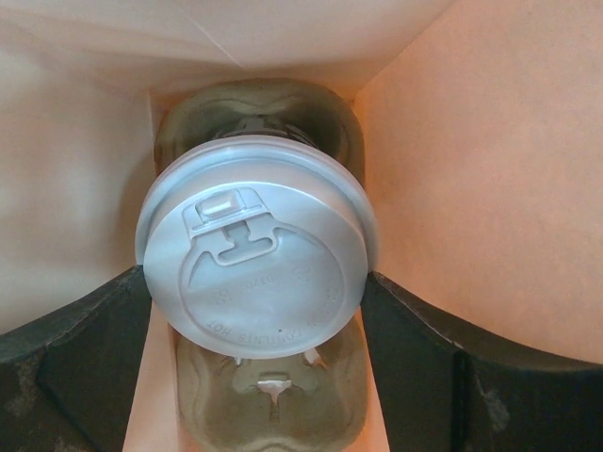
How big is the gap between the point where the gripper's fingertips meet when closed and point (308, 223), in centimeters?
3.4

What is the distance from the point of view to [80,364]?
3.38 inches

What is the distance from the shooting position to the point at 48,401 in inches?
2.87

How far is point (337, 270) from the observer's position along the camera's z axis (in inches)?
5.39

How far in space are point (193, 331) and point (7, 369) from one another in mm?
84

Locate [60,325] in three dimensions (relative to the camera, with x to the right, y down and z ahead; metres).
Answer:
(-0.054, 0.023, 0.087)

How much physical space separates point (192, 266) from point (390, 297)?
63 mm

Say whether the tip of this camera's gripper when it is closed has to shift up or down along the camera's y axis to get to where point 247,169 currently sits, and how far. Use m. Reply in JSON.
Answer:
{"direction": "up", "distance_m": 0.038}

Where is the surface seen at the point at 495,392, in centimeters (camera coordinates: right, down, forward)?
(3.1, 2.7, 6.8)

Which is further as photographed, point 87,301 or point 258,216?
point 258,216

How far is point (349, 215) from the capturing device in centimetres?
13.3

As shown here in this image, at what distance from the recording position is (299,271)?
0.446 feet

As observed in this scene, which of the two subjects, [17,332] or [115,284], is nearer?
[17,332]

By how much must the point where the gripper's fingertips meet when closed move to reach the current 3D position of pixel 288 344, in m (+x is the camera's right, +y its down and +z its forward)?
(0.012, 0.023, 0.001)

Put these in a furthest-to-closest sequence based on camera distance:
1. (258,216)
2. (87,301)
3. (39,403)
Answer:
(258,216)
(87,301)
(39,403)

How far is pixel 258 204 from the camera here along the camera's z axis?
0.124 meters

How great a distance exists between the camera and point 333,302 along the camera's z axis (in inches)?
5.60

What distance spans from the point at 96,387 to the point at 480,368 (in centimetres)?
8.5

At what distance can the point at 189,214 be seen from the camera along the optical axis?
123 millimetres

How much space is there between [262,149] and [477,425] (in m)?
0.093

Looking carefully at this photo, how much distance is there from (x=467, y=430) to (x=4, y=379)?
80 mm

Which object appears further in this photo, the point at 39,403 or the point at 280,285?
the point at 280,285

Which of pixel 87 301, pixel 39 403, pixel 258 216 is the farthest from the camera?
pixel 258 216

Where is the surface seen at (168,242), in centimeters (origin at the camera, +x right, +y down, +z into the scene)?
(-4.3, 0.5, 12.7)

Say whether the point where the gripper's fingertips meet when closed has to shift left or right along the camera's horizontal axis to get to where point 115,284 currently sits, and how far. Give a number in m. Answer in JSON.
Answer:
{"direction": "left", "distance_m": 0.040}

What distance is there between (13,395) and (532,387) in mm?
79

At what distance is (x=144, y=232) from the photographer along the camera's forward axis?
13.3cm
